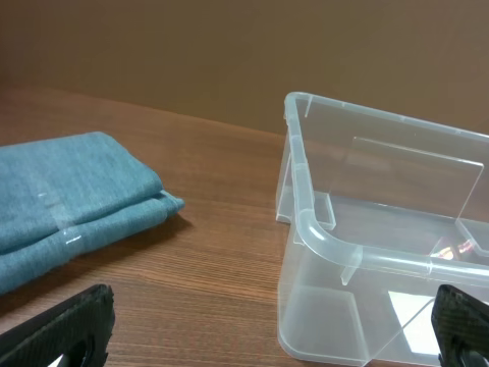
Relative to my fingertips, how far to the side is the blue garment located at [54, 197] in centimeters? Reply in plain English. Answer: Around 20.0cm to the left.
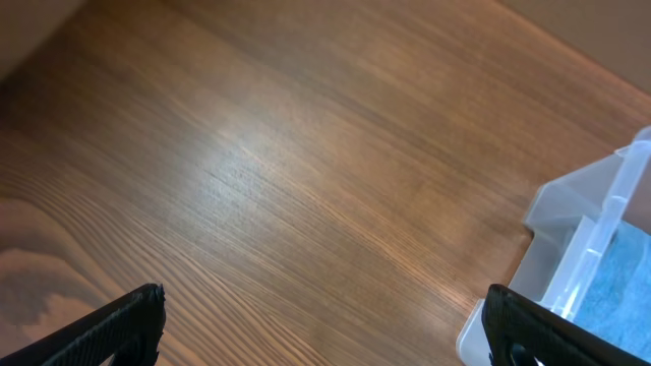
Relative to my fingertips, how far to the side is the blue garment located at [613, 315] in centimeters? Reply in plain English. Answer: Around 26.4cm to the right.
